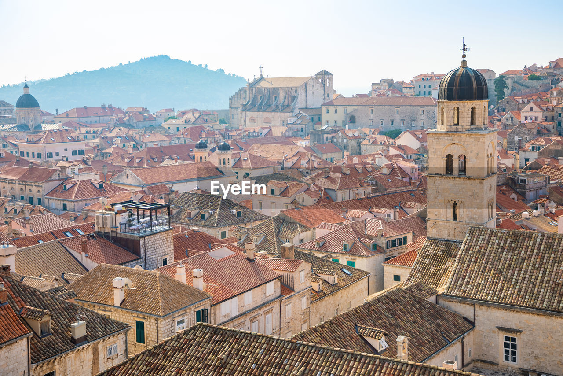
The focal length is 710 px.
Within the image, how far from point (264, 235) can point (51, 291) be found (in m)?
24.3

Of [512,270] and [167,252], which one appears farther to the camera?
[167,252]

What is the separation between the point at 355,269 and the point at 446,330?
15.1 m

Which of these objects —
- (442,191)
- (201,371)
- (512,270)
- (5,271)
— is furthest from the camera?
(442,191)

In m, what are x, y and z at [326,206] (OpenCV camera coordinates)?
(3.85, 1.61, 61.59)

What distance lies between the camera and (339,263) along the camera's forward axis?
47.5 meters

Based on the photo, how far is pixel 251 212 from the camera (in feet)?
212

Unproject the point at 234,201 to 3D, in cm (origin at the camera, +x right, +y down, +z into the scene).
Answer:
(-449, 127, 6788)

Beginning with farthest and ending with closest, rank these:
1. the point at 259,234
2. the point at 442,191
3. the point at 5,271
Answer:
the point at 259,234 → the point at 442,191 → the point at 5,271

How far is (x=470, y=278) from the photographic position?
30.1 m

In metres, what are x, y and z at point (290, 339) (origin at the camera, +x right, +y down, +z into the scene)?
(0.28, 4.69, 22.17)

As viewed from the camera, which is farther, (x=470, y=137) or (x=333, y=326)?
(x=470, y=137)

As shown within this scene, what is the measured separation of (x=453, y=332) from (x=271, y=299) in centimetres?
973

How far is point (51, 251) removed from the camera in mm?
38406

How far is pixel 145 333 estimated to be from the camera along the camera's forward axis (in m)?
29.2

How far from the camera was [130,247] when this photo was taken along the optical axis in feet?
131

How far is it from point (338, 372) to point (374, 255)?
28.9 meters

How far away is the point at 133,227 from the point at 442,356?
64.7 feet

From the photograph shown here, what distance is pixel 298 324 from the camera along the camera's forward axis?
36531 mm

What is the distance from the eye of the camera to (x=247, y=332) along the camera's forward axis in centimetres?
2164

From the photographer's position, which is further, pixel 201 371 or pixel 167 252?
pixel 167 252

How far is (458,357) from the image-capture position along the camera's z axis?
28.7 metres

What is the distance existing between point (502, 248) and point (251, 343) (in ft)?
45.4
